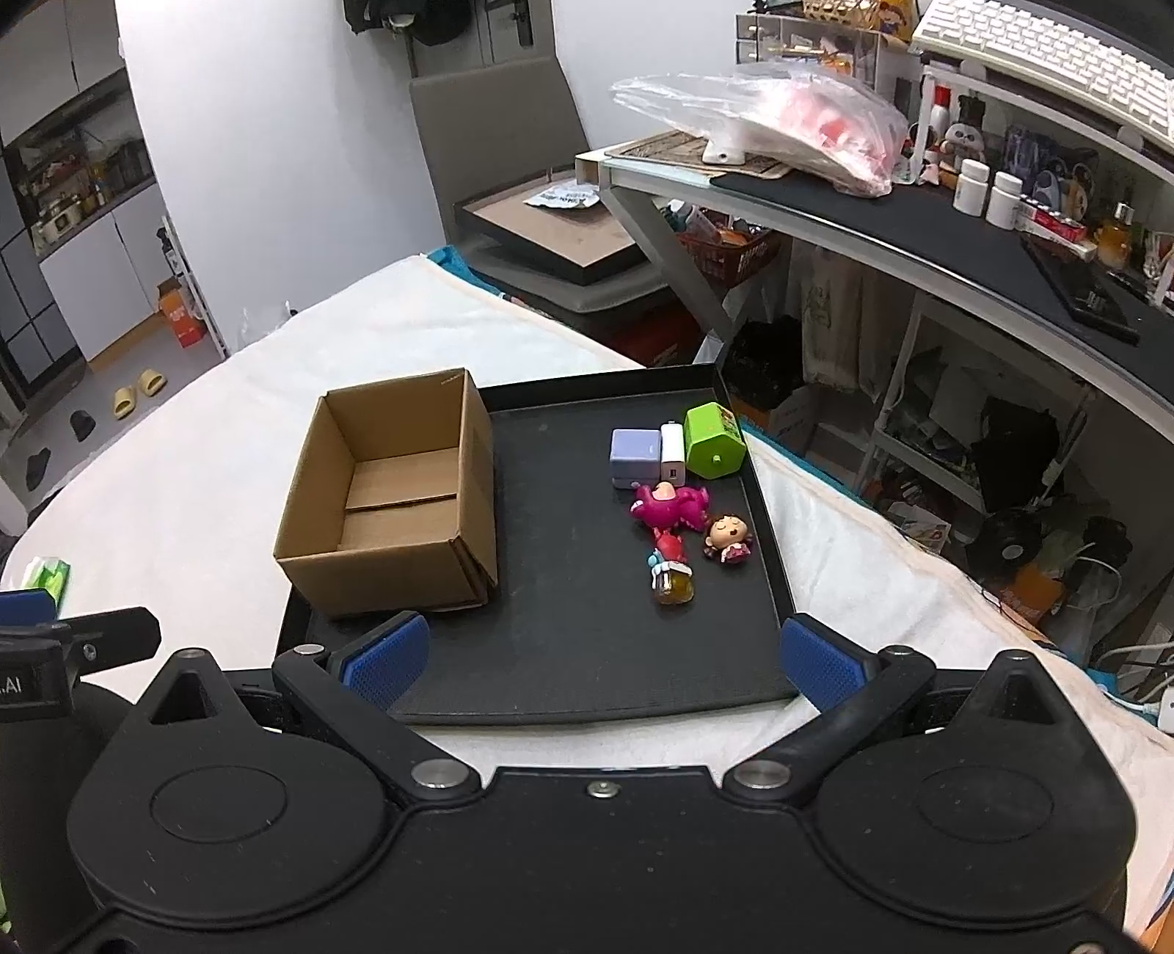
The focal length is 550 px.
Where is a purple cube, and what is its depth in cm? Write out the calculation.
Location: (633, 448)
Edges: (635, 429), (635, 486)
Span in pixels = 486 - 429 = 57 px
True span: about 5.0 cm
Depth = focal length * true span / span in pixels = 550 * 5.0 / 57 = 48.2 cm
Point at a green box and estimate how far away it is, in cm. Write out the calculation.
Location: (715, 448)
Edges: (699, 406), (722, 475)
Span in pixels = sqrt((722 - 699)^2 + (475 - 406)^2) = 73 px
True span: about 6.6 cm
Depth = focal length * true span / span in pixels = 550 * 6.6 / 73 = 49.7 cm
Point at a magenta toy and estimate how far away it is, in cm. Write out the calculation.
Location: (662, 505)
Edges: (632, 505), (707, 507)
Span in pixels = sqrt((707 - 632)^2 + (507 - 505)^2) = 75 px
True span: about 6.3 cm
Depth = focal length * true span / span in pixels = 550 * 6.3 / 75 = 46.2 cm
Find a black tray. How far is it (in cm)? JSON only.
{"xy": [572, 641], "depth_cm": 40.2}
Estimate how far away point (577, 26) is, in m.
0.889
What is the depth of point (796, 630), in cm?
11.2
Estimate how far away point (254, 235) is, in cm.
135.9
